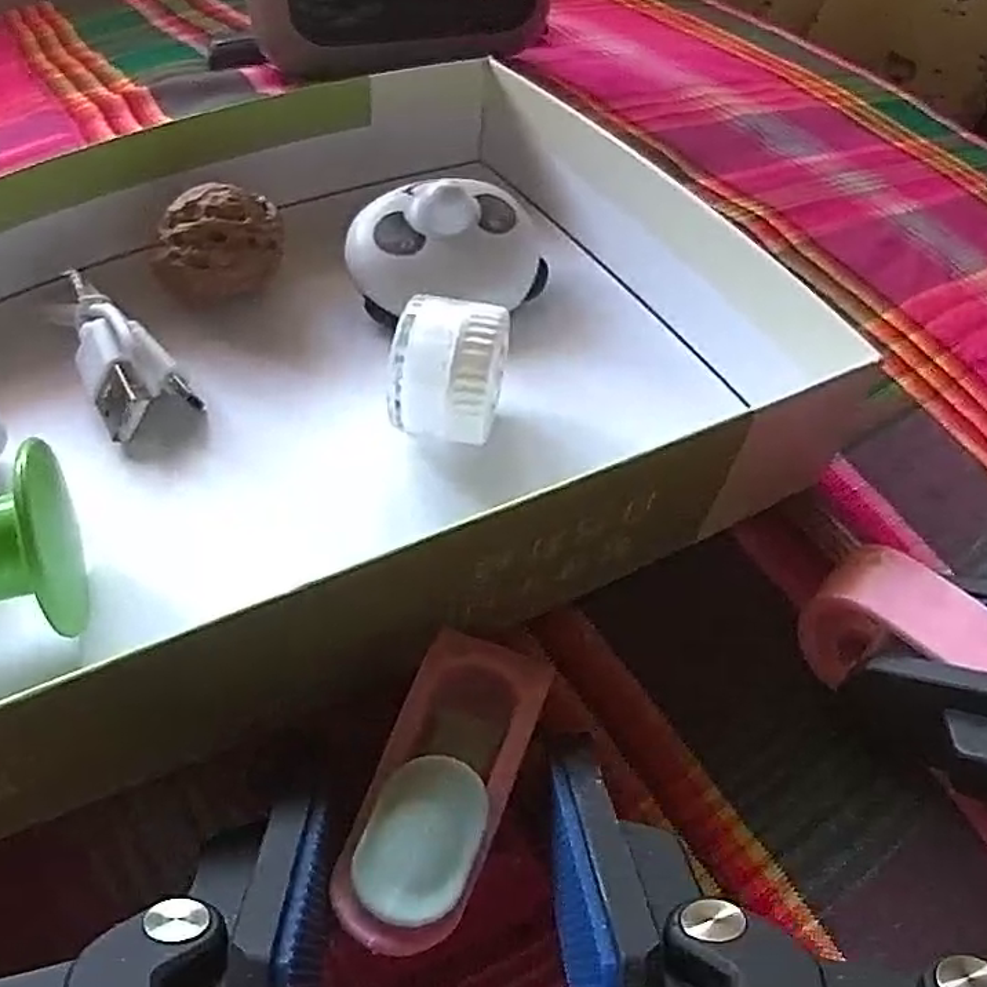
Prompt: The round white gadget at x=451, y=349 stays put; if you carried the box at x=275, y=547 there, would you move it right or left across the image?
Response: right

Prompt: In this gripper camera view, is the round white gadget too wide to fit between fingers that open to 0.4 in?
Response: yes

Prompt: In image coordinates, must the box at x=275, y=547 move up or down to reach the round white gadget?
Response: up

